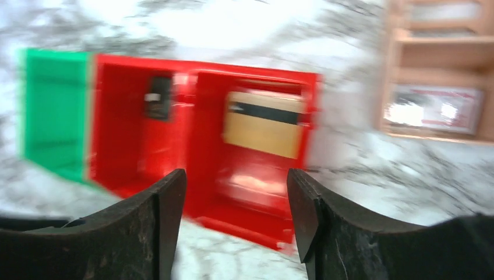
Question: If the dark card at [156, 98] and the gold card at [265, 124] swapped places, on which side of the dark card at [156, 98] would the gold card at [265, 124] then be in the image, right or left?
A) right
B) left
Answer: B)

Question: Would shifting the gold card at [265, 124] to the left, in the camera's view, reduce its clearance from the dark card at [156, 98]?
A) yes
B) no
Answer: A)

